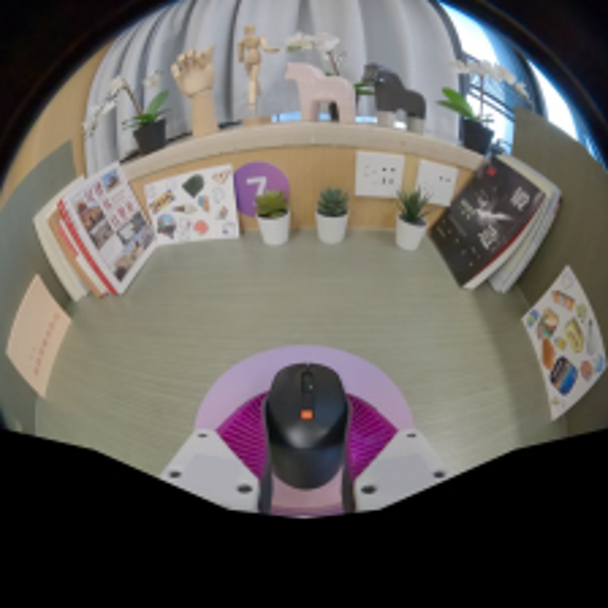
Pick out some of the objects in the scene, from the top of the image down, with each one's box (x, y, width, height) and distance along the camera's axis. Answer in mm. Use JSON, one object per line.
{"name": "sticker sheet", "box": [144, 166, 95, 78], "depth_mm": 411}
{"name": "small potted succulent", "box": [315, 187, 32, 57], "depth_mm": 380}
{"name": "small potted succulent", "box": [396, 187, 33, 63], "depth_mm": 378}
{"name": "small potted succulent", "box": [255, 190, 35, 54], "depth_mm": 402}
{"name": "purple round mat", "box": [195, 345, 218, 84], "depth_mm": 257}
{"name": "purple round mat", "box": [217, 394, 179, 86], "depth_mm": 99}

